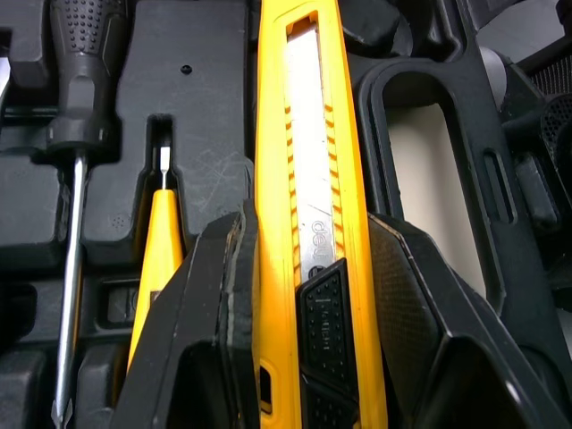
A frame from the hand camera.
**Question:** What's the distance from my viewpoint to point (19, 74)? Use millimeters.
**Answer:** 113 mm

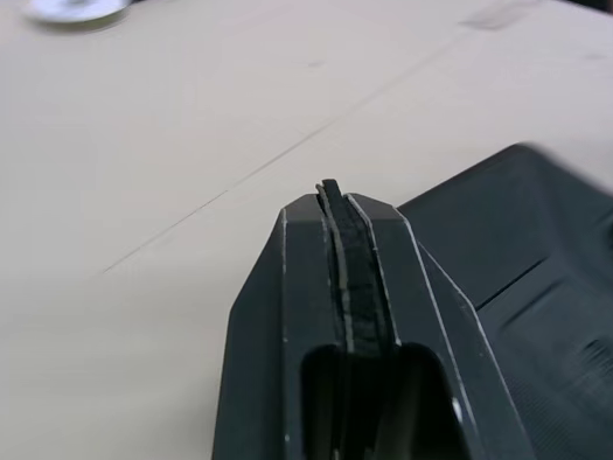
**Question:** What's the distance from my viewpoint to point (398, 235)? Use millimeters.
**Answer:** 69 mm

